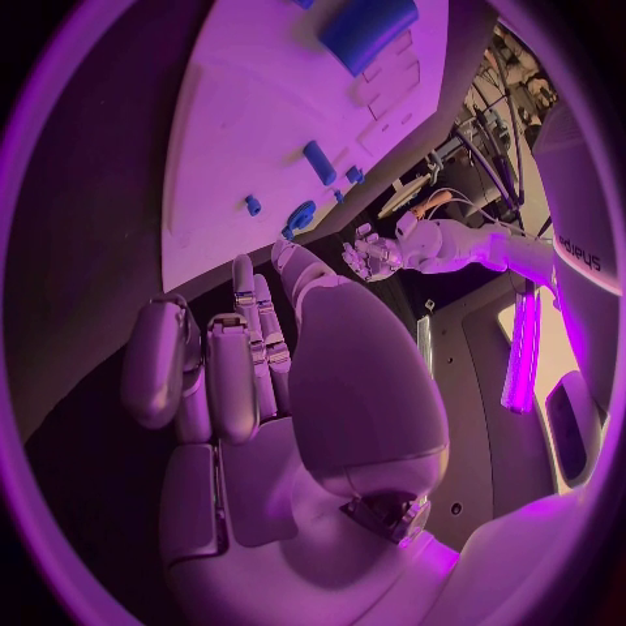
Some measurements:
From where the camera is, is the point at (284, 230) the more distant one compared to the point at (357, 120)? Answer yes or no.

yes

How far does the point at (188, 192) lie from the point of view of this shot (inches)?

4.0 inches

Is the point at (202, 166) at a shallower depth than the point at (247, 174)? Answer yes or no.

yes

